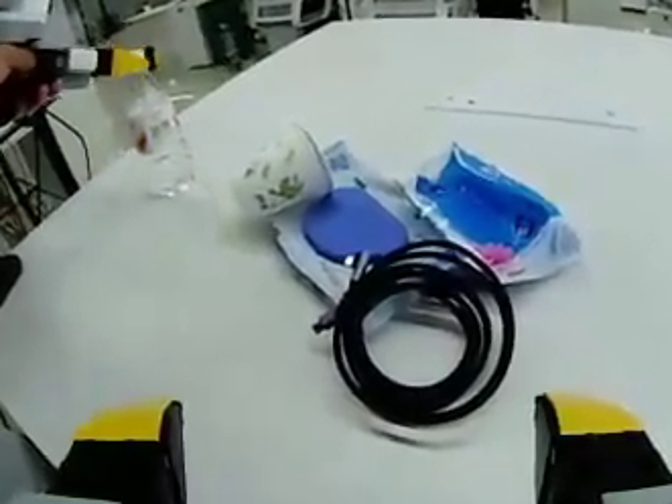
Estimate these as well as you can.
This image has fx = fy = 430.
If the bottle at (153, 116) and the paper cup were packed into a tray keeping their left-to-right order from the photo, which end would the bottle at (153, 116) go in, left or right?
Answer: left
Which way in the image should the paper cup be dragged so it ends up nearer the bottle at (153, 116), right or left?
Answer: left
